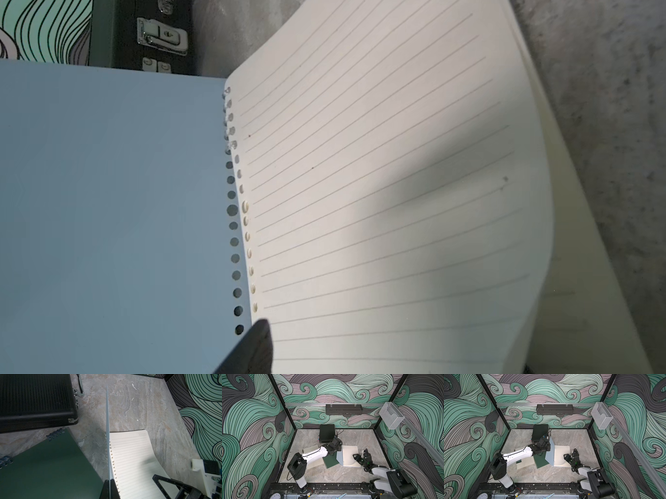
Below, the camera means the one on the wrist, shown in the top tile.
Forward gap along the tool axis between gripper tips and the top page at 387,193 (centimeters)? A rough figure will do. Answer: The top page at 387,193: 5 centimeters.
